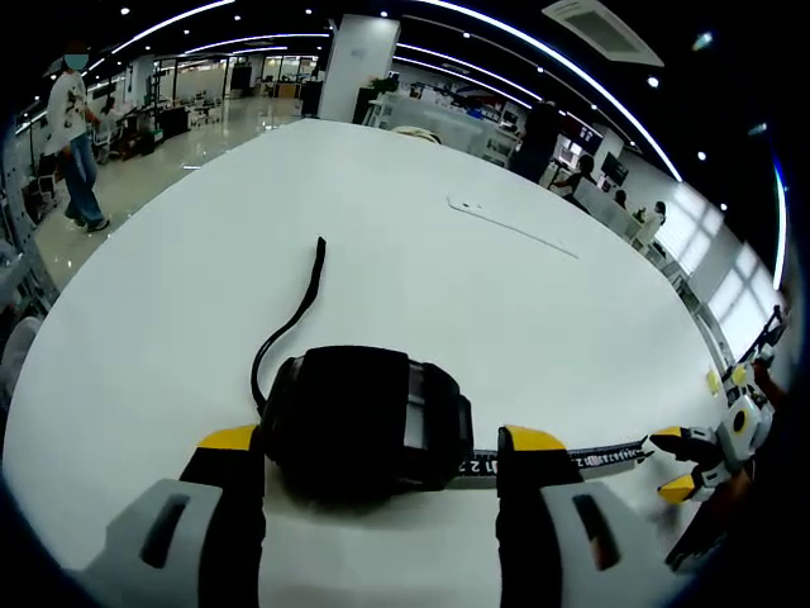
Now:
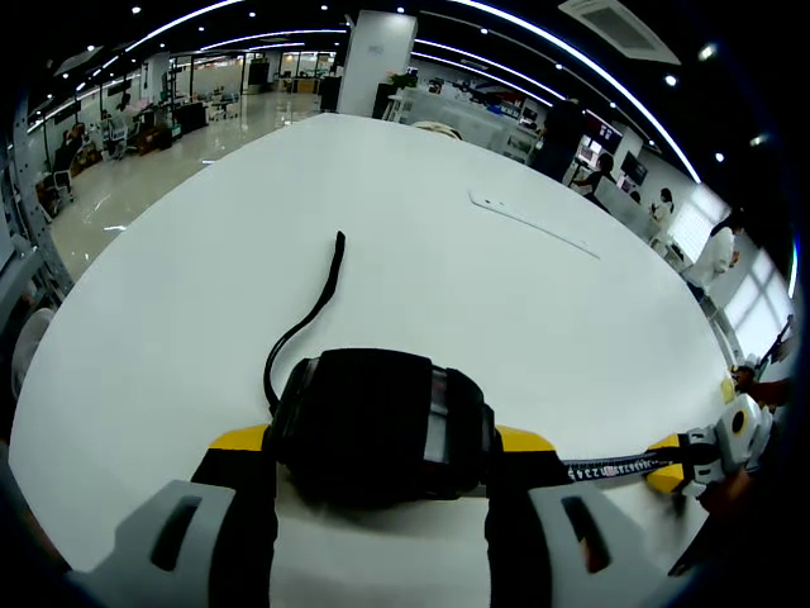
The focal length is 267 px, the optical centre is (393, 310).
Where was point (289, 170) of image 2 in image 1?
[270, 176]
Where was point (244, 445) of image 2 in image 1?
[232, 444]
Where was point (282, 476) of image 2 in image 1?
[271, 475]
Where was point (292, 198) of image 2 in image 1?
[274, 204]
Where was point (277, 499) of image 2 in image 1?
[266, 498]
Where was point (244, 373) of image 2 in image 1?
[231, 375]
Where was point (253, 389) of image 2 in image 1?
[240, 391]
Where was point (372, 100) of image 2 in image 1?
[353, 105]
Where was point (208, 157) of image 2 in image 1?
[190, 163]
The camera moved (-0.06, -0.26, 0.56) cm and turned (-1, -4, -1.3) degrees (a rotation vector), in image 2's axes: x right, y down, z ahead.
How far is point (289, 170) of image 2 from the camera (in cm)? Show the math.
Match in image 1: (270, 176)
Lens distortion: too large to triangulate
Depth by eye ~ 33.7 cm
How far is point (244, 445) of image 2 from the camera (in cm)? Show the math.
Match in image 1: (232, 444)
Lens distortion: too large to triangulate
Depth by eye ~ 8.1 cm
